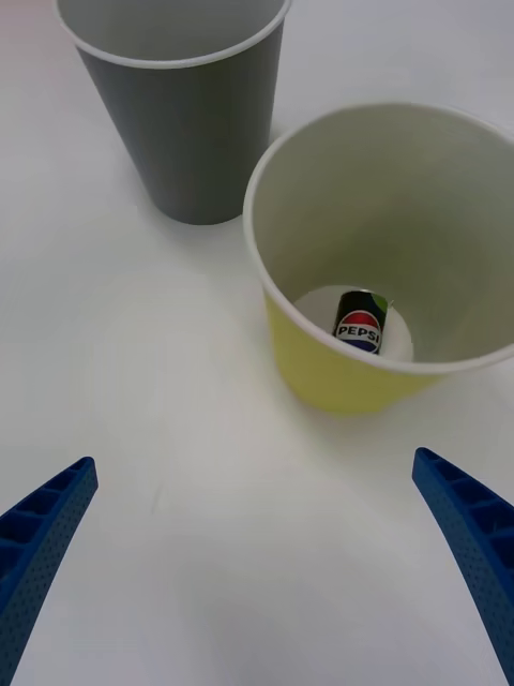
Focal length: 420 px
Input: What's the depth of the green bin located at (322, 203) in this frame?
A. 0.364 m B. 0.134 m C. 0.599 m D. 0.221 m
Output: A
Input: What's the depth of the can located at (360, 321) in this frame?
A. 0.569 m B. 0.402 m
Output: B
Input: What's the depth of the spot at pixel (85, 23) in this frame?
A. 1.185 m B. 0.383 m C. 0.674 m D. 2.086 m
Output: B
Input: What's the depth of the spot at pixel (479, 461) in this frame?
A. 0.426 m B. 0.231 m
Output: A
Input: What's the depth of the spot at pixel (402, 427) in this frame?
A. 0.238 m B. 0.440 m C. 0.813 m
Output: B
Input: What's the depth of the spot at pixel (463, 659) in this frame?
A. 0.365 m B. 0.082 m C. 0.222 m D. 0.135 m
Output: A
